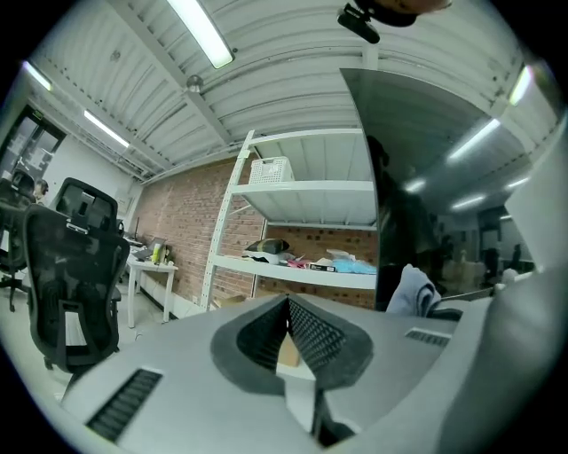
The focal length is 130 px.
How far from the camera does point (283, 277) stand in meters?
0.55

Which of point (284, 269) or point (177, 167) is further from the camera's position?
point (177, 167)

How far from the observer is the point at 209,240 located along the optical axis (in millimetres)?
1597

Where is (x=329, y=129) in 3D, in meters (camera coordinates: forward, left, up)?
(0.732, -0.294, 0.635)

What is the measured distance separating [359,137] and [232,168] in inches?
69.18

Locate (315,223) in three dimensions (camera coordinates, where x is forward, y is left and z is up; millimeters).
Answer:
(1234, -292, 40)

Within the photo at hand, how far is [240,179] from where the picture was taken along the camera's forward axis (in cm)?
175.0

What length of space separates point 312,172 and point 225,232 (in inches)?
47.09

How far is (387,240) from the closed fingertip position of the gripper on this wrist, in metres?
0.17

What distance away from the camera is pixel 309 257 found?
122.4 cm

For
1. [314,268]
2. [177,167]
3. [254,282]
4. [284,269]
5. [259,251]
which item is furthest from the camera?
[177,167]

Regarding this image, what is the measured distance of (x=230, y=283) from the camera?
4.375ft

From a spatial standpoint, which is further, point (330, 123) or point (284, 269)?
point (330, 123)

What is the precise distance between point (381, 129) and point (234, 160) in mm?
2135

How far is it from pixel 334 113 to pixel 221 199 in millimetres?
1924

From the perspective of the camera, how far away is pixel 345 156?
0.92 metres

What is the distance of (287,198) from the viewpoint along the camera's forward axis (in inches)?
31.82

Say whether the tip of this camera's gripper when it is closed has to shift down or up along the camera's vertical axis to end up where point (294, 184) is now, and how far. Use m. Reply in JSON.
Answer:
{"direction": "up", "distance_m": 0.273}

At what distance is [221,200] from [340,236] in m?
1.56

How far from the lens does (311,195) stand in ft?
2.44

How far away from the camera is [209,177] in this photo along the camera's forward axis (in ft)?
6.46

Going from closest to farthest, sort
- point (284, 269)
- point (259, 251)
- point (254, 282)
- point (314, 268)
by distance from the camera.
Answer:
1. point (284, 269)
2. point (314, 268)
3. point (259, 251)
4. point (254, 282)

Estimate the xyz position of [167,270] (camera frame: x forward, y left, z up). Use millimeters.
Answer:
(1352, 1505, -552)

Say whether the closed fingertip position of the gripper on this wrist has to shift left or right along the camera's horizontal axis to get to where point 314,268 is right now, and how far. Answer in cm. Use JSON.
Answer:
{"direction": "right", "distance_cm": 15.4}

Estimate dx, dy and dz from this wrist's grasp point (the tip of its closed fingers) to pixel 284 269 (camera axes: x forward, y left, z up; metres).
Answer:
(0.444, 0.008, -0.126)

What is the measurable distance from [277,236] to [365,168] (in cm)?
103.9

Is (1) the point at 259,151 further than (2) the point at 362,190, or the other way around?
(1) the point at 259,151
